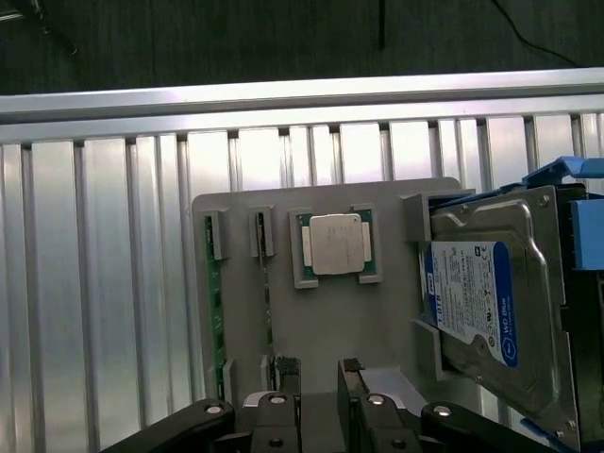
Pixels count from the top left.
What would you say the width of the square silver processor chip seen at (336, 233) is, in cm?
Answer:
Probably around 3.8 cm.
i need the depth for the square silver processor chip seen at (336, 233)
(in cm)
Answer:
Looks like 26.9 cm.
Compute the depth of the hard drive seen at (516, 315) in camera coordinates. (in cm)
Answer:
I'd say 16.5 cm.
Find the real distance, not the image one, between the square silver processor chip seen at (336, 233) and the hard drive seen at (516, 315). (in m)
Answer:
I get 0.131 m.
